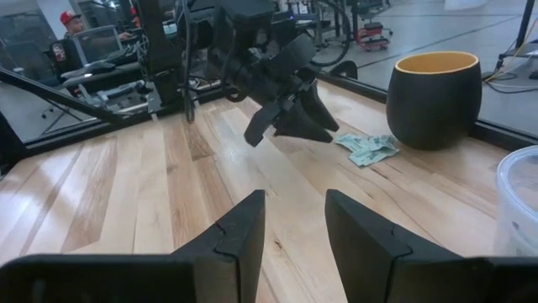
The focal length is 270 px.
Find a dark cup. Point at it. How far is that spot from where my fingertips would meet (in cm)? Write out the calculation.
Where the fingertips would meet: at (296, 199), depth ≈ 10.9 cm
Dark cup: at (434, 100), depth ≈ 30.5 cm
Forward = object depth − fingertip depth = 30.5 − 10.9 = 19.6 cm
Right of the fingertips ≈ 17.4 cm
Down from the fingertips ≈ -7.7 cm
Distance = √(forward² + right² + down²) = √(19.6² + 17.4² + (-7.7)²) = 27.3 cm
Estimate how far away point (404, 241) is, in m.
0.064
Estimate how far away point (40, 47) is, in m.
3.582
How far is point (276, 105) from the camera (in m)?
0.327
